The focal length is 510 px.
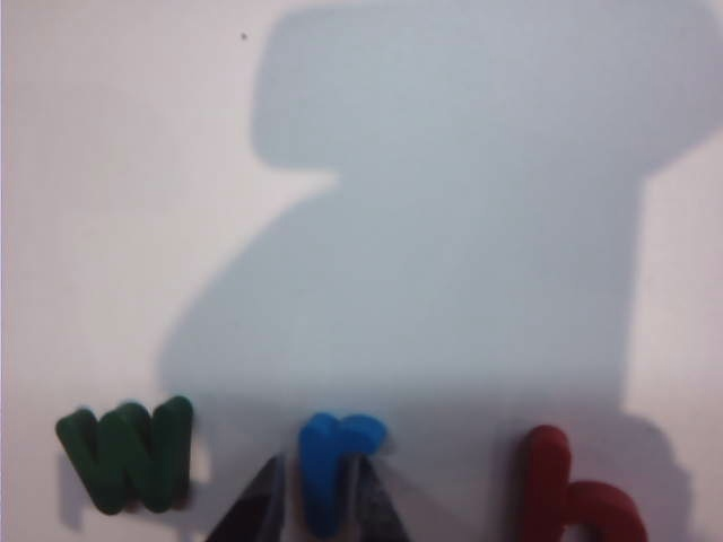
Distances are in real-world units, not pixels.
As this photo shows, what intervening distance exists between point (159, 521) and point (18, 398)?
46 millimetres

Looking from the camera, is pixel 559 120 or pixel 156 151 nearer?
pixel 559 120

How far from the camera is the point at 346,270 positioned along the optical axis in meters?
0.10

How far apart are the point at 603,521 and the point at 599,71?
0.238 feet

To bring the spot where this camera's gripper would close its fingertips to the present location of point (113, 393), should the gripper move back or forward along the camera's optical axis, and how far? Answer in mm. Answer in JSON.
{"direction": "forward", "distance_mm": 20}

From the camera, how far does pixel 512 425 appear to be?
92mm

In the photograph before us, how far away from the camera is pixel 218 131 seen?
0.10m

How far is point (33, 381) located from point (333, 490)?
0.256 feet

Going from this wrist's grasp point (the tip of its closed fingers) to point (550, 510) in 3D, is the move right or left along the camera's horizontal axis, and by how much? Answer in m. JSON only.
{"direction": "right", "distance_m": 0.040}

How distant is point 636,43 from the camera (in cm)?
8.0

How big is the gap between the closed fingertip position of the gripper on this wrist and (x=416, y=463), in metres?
0.02

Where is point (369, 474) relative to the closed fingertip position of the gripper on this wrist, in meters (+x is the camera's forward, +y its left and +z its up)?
(-0.007, -0.009, 0.002)

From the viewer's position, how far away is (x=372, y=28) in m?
0.09

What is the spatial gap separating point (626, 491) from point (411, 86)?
3.11 inches

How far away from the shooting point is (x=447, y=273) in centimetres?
9.2

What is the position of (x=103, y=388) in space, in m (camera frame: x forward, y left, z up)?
(0.116, 0.060, -0.027)

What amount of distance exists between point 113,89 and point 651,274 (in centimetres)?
10.8

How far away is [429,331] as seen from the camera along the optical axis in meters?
0.09

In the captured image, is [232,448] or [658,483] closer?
[658,483]

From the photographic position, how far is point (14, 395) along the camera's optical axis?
4.88 inches

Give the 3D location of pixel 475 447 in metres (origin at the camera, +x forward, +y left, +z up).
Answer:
(0.095, -0.020, -0.033)

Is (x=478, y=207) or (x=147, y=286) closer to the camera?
(x=478, y=207)

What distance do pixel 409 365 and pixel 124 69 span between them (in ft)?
0.27

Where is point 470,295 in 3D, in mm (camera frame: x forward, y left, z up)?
(92, -18, -5)

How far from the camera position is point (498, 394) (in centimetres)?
9.2
